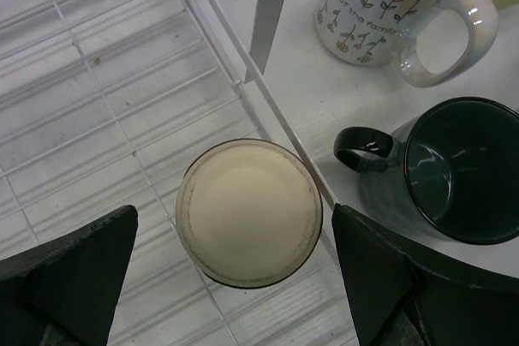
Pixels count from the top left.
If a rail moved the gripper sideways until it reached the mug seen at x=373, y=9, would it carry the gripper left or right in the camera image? Right.
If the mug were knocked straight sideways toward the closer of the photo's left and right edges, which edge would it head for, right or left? Right.
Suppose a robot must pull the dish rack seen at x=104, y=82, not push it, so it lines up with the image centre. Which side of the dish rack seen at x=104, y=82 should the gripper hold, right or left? Right.
